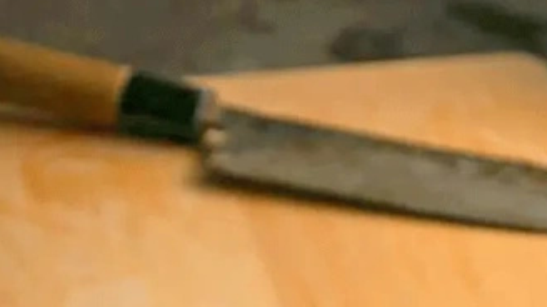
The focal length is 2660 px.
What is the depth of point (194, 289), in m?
0.968
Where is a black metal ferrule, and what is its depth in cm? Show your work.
Pixel: (162, 109)
Edges: (120, 100), (205, 115)
Size in the image = √((205 - 120)² + (115 - 100)²) = 86 px
Actual size ≈ 3.4 cm
Depth = focal length × actual size / size in the image = 2660 × 3.4 / 86 = 105.2 cm
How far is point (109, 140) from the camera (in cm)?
104.6
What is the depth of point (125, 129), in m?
1.046
